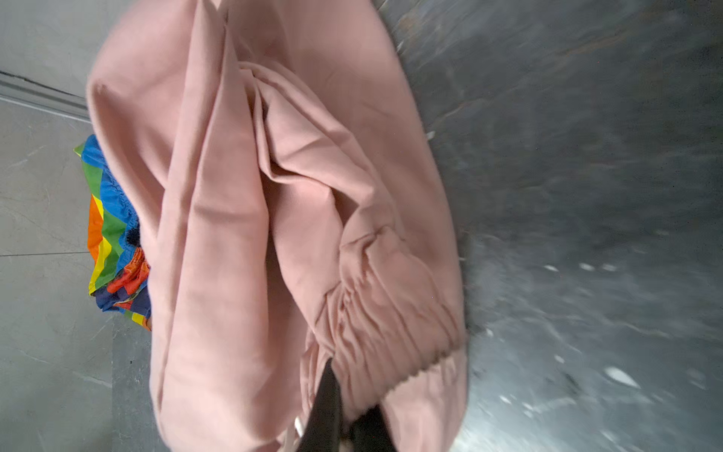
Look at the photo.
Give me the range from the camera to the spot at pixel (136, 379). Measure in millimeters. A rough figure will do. About 425 millimeters.
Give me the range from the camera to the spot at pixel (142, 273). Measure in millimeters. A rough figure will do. About 349 millimeters.
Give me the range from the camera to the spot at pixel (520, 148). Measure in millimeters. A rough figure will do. About 136 millimeters.
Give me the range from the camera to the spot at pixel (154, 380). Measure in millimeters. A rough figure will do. About 140 millimeters.
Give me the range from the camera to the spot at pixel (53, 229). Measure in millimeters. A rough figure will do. About 502 millimeters.
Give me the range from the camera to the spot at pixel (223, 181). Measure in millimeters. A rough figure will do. About 119 millimeters.
